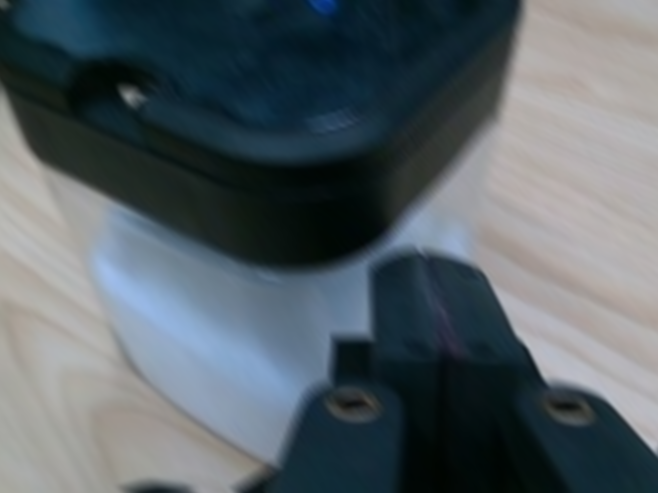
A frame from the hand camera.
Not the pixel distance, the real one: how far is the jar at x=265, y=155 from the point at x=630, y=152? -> roughly 7.2 in
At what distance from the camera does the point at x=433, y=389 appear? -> roughly 3.0 in
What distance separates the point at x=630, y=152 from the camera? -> roughly 8.9 in
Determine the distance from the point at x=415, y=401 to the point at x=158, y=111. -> roughly 2.2 in
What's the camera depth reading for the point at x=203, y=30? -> roughly 4.4 in
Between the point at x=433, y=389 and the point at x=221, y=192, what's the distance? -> roughly 1.7 in
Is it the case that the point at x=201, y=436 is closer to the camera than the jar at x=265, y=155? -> no
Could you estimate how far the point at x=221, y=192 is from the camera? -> roughly 3.7 in
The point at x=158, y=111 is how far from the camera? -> roughly 3.7 in
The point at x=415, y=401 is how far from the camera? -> roughly 3.0 in
